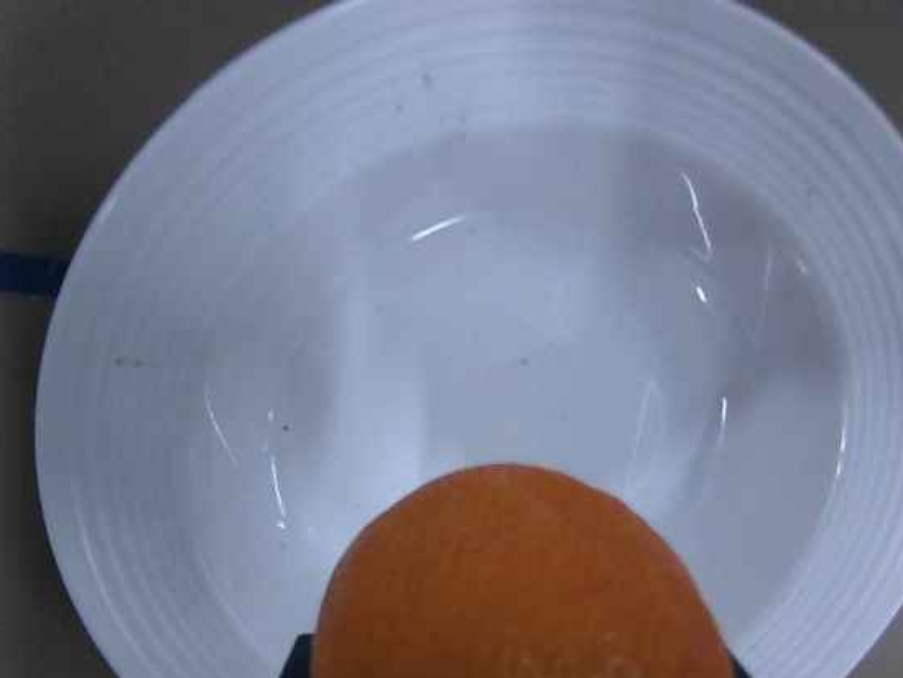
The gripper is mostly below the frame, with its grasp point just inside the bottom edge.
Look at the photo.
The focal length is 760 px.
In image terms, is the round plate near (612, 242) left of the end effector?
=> no
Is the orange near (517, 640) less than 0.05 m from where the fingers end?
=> no
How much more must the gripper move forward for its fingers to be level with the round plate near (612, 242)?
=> 1.2 in forward.
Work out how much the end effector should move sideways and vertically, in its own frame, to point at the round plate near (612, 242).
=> 1.1 in right / 3.6 in up.
